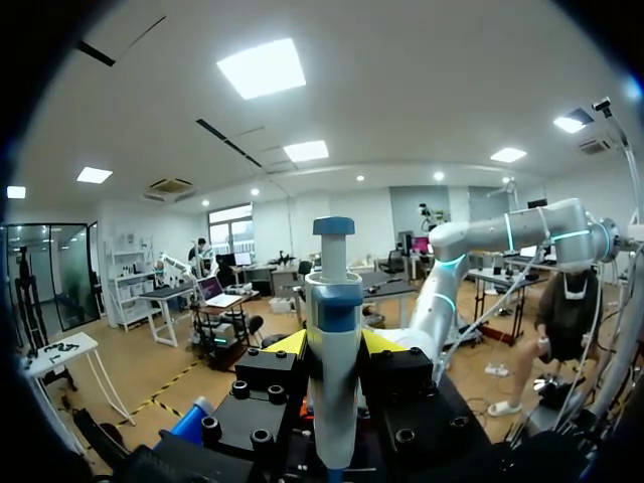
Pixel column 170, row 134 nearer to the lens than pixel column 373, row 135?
yes
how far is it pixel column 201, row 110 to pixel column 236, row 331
approx. 8.6 ft
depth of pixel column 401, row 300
approx. 6.1 ft
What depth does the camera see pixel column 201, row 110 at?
approx. 4.7 ft
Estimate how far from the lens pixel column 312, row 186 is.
approx. 15.6 ft
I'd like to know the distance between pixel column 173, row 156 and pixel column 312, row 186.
approx. 10.4 ft
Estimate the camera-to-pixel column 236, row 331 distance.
approx. 8.1 ft
